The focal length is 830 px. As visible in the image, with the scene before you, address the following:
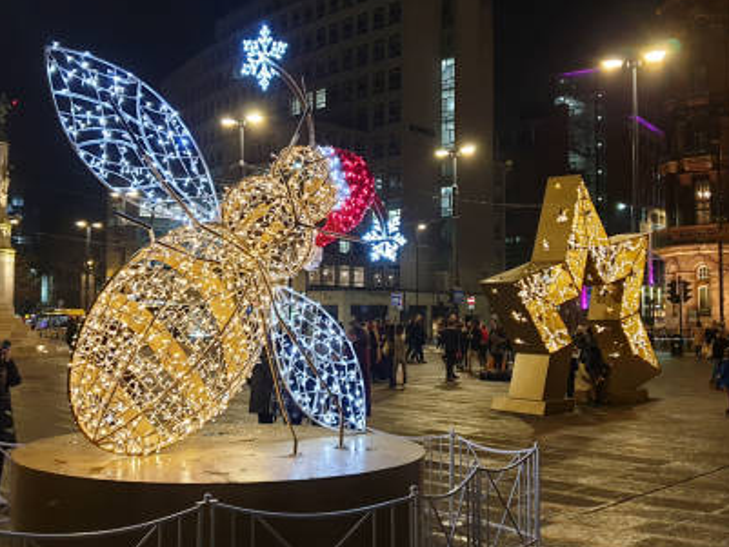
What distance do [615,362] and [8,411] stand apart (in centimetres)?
1502

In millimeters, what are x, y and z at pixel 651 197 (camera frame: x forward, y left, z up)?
(69015, -23931, 6370)

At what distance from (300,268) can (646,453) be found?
805cm

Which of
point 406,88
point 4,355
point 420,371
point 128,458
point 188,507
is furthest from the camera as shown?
point 406,88

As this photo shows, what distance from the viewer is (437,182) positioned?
245 feet

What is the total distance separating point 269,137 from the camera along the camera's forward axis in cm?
7159

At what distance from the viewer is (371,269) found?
7106 cm

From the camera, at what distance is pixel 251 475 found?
6163 millimetres

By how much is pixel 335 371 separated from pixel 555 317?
36.4ft

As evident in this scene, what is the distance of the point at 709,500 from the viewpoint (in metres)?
9.93

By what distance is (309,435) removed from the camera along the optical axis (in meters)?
8.45

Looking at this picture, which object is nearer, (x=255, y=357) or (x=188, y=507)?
(x=188, y=507)

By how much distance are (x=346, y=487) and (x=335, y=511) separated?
21 cm

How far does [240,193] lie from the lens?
7.68 metres

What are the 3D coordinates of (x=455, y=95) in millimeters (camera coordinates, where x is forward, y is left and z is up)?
(74786, -8204, 16107)

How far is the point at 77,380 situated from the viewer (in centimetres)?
660

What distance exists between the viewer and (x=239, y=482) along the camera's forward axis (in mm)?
5854

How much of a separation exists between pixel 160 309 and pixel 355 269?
63.1 meters

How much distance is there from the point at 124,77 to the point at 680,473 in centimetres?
916

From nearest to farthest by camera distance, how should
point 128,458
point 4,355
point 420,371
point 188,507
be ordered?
point 188,507, point 128,458, point 4,355, point 420,371

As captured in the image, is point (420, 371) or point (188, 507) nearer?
point (188, 507)

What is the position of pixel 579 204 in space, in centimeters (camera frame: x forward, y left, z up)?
(1878, -486, 157)

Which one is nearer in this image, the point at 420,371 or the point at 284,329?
the point at 284,329
